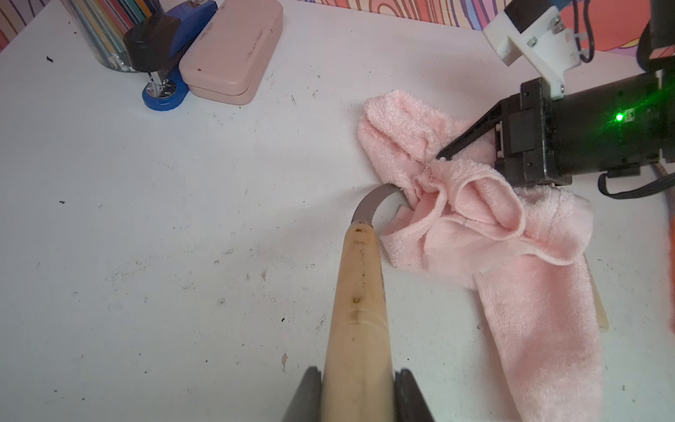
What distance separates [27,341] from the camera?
19.7cm

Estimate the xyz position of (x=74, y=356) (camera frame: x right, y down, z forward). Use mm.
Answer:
(-172, 90, 195)

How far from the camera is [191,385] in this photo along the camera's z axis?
0.631 ft

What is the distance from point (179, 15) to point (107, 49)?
7.8 centimetres

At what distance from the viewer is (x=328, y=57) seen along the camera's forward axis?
387 millimetres

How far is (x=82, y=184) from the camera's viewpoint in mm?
259

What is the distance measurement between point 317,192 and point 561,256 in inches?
7.92

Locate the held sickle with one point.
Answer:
(358,299)

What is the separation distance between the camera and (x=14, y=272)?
0.716 feet

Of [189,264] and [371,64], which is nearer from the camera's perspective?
[189,264]

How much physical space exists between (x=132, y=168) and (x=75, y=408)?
17.6 centimetres

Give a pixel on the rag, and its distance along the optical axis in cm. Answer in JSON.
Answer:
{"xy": [518, 245], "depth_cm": 20.6}

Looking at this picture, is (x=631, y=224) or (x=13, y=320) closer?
(x=13, y=320)

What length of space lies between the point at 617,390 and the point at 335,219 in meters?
0.26

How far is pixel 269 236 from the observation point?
0.25 meters

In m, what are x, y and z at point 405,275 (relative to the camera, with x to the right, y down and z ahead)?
(0.059, 0.053, 0.243)

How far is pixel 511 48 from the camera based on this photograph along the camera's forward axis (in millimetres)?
240

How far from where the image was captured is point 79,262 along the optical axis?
226 mm

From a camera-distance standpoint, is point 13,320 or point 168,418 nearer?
point 168,418
